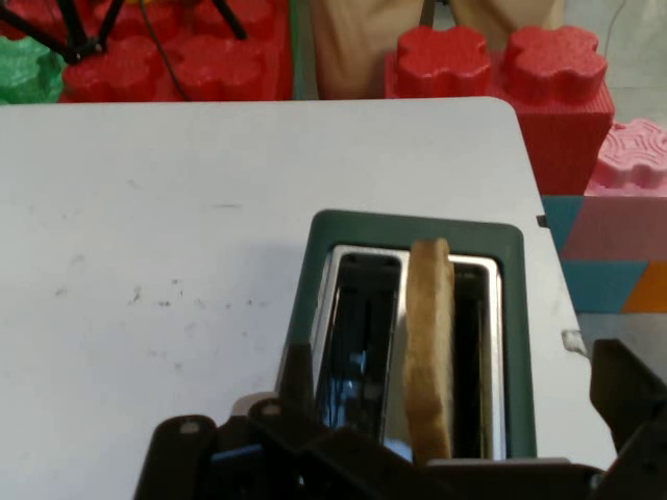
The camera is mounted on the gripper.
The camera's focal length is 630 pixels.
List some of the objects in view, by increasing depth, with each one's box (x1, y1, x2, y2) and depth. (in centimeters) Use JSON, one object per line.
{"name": "bread slice", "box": [403, 239, 454, 466], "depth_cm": 25.7}
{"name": "green toaster", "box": [277, 210, 536, 459], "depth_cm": 41.3}
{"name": "black tripod", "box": [0, 0, 247, 64], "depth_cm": 83.7}
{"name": "red plastic block", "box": [63, 36, 177, 102], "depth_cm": 84.7}
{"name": "red plastic block", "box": [385, 27, 614, 195], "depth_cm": 85.7}
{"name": "pink plastic block", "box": [391, 27, 491, 97], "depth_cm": 88.3}
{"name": "green plastic block", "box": [0, 36, 66, 104], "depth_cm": 89.0}
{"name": "pink plastic block", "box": [586, 119, 667, 197], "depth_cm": 96.3}
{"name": "pink plastic block", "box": [561, 197, 667, 261], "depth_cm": 101.8}

